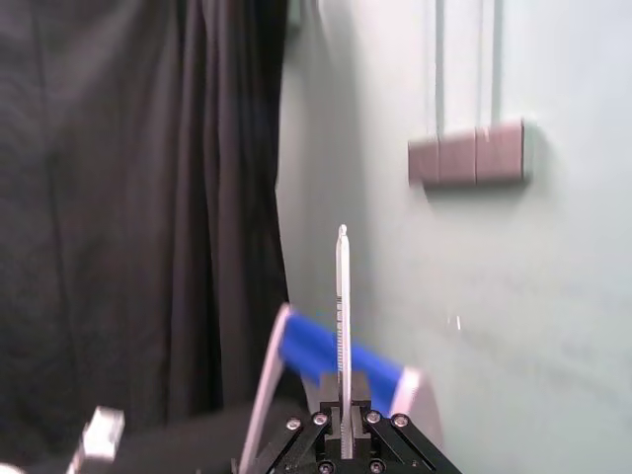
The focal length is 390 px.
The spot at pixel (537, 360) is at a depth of 25.5 in.
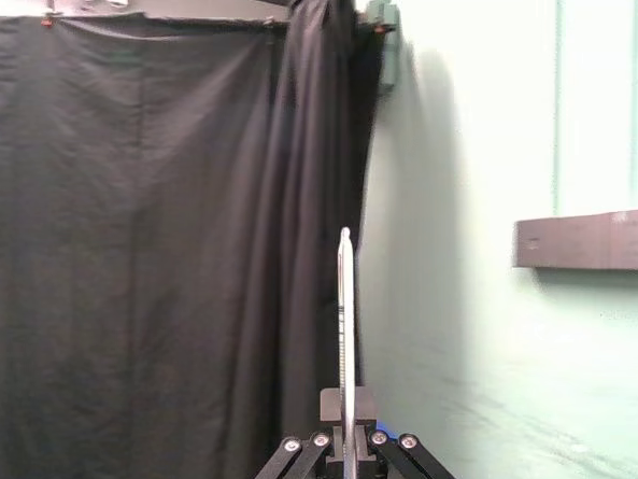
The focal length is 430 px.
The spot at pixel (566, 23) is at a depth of 29.0 in.
